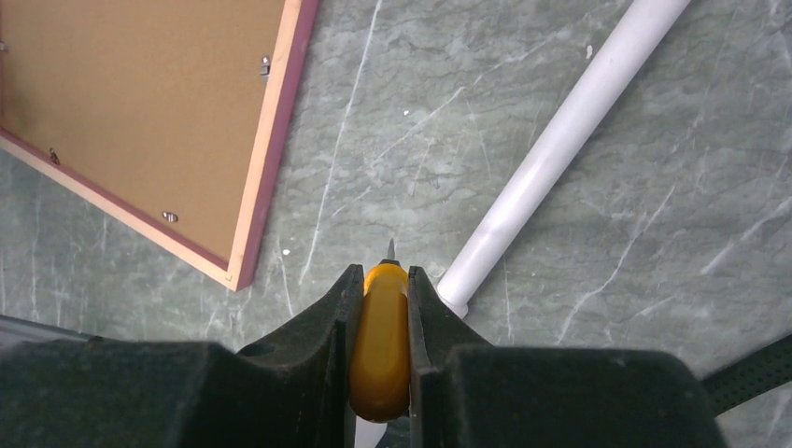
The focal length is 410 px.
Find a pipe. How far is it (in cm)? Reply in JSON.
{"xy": [647, 21], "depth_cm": 22.0}
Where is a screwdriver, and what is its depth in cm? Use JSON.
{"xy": [380, 354], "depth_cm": 9.9}
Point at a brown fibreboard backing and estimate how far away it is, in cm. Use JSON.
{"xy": [133, 83], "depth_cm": 40.9}
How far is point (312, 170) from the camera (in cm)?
35.1
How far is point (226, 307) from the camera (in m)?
0.42
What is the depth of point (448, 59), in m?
0.29
